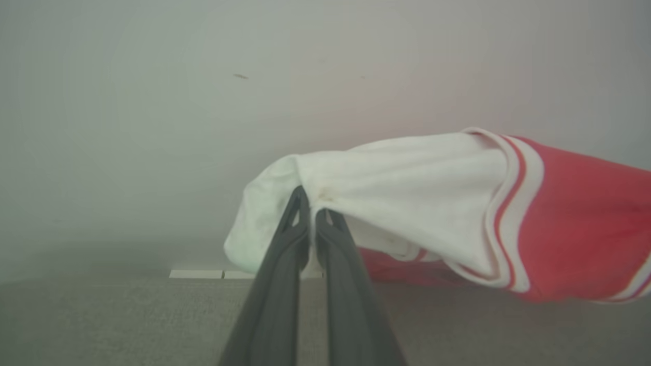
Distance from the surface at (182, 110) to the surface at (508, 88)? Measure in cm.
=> That's roughly 34.1 centimeters.
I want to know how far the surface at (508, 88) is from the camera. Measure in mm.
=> The camera is 254 millimeters from the surface at (508, 88).
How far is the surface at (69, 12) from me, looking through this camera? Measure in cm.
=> It's 20.5 centimeters away.
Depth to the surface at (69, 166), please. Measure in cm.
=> Roughly 30.1 centimeters from the viewpoint.
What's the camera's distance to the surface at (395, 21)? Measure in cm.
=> The surface at (395, 21) sits about 21.9 centimeters away.
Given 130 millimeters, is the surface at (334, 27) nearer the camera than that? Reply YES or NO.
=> NO
